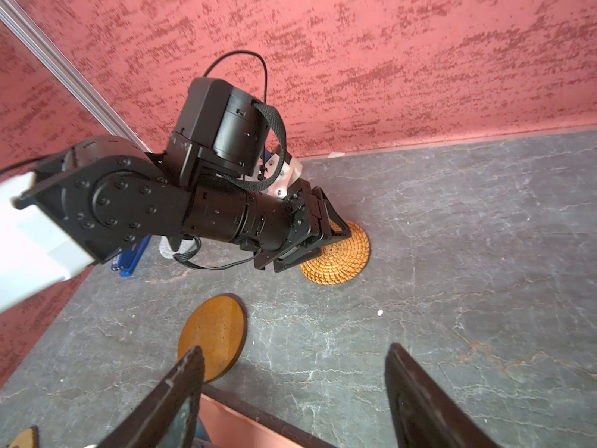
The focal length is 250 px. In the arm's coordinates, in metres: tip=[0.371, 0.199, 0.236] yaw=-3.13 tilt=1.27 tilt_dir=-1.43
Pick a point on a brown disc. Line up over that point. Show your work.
Brown disc: at (214, 329)
Where the gripper would land: (379, 431)
Gap right in the image ~ -0.203 m
Gap up in the image ~ 0.118 m
Image right, in the arm's axes = (cos(yaw), sin(yaw)) = (cos(-3.13), sin(-3.13)) = (-1.000, -0.012)
Image up, in the arm's axes = (-sin(yaw), cos(yaw)) = (0.012, -1.000)
Move = gap right * image right + gap up * image up = -0.203 * (-1.000, -0.012) + 0.118 * (0.012, -1.000) = (0.204, -0.116) m
New position = tip + move = (0.371, 0.199) + (0.204, -0.116) = (0.575, 0.083) m
Distance to move = sqrt(0.204**2 + (-0.116)**2) = 0.235 m
Already lined up (within 0.02 m)? 0.235 >= 0.02, so no
